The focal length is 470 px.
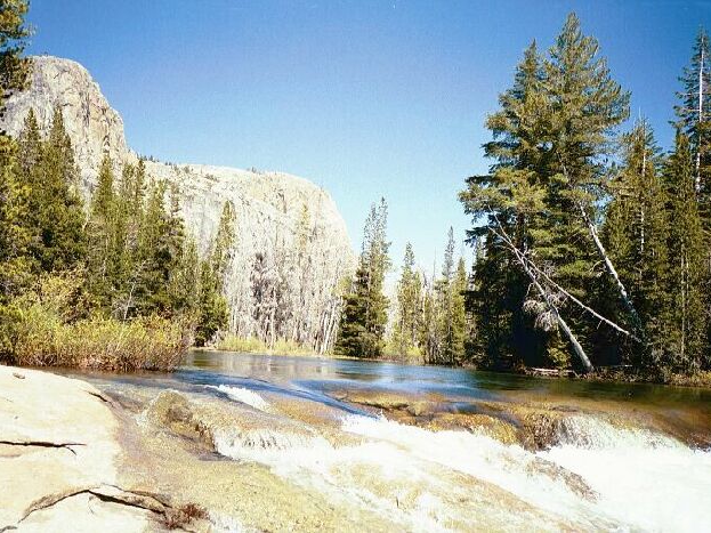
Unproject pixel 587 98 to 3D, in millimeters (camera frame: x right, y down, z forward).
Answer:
(13602, -9848, 27401)

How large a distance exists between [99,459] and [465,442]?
25.0 feet

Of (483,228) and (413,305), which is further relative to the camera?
(413,305)

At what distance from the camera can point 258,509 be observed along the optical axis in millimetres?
5714

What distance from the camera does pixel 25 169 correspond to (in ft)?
111

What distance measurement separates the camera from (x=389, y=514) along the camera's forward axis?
624 cm

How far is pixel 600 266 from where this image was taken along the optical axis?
1127 inches

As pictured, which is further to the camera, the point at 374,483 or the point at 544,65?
the point at 544,65

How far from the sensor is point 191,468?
6.59m

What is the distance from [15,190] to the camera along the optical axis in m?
10.8

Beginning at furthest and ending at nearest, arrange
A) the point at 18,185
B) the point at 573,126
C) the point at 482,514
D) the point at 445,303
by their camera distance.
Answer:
the point at 445,303 → the point at 573,126 → the point at 18,185 → the point at 482,514

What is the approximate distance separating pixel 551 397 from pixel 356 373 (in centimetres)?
1216

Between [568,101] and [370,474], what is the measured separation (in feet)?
90.3

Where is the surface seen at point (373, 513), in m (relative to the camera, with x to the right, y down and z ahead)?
(0.24, 3.25, 6.17)

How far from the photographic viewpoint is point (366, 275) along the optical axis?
5812 cm

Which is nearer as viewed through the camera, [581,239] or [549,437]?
[549,437]

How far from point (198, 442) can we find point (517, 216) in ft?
85.9

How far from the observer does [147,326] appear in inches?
761

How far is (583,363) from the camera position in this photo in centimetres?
2669

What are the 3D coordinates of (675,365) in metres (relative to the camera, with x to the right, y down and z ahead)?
(16.55, 5.14, 24.15)

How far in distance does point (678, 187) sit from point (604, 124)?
659 cm

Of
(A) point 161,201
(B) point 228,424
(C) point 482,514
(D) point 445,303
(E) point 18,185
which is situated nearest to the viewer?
(C) point 482,514

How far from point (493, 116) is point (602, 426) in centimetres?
2540
